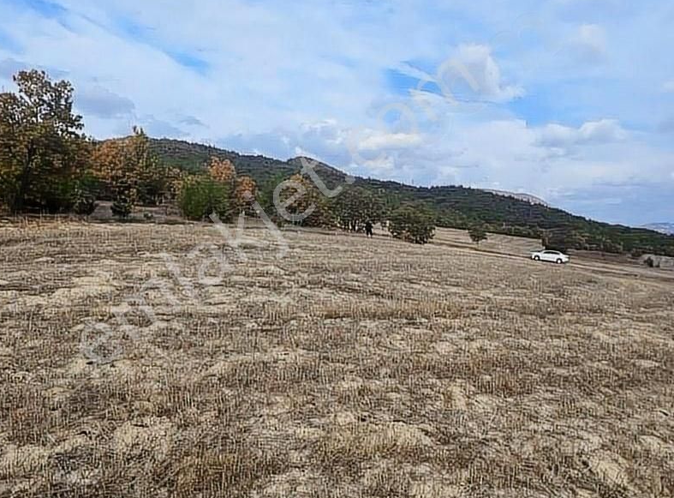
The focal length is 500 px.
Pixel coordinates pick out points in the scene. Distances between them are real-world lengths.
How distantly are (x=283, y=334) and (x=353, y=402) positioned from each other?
152 inches

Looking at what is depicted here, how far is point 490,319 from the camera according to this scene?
625 inches

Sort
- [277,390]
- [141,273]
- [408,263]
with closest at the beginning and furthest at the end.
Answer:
1. [277,390]
2. [141,273]
3. [408,263]

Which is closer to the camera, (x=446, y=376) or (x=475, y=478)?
(x=475, y=478)

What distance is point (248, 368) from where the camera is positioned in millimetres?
9518

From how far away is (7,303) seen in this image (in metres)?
12.1

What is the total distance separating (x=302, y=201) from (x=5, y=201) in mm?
33911

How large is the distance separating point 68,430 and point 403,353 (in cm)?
711

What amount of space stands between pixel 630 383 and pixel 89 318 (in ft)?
39.5

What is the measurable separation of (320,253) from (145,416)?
24197 millimetres

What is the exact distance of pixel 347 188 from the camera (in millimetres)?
67253

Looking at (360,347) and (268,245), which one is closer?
(360,347)

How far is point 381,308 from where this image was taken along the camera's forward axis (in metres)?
15.8

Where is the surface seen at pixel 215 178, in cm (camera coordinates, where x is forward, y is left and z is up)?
(6504, 1671, 949)

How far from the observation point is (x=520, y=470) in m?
6.96

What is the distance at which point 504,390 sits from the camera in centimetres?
982

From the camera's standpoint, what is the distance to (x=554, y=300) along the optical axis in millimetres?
20978

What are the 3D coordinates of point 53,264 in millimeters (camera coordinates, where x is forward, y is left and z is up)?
(18211, 10995, -571)

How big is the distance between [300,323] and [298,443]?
634 cm

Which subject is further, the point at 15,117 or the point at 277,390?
the point at 15,117

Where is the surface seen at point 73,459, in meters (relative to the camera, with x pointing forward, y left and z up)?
(5.87, 3.24, -2.53)

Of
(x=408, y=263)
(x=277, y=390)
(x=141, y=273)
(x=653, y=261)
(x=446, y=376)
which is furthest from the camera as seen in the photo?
(x=653, y=261)

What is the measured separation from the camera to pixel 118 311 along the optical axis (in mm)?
12428
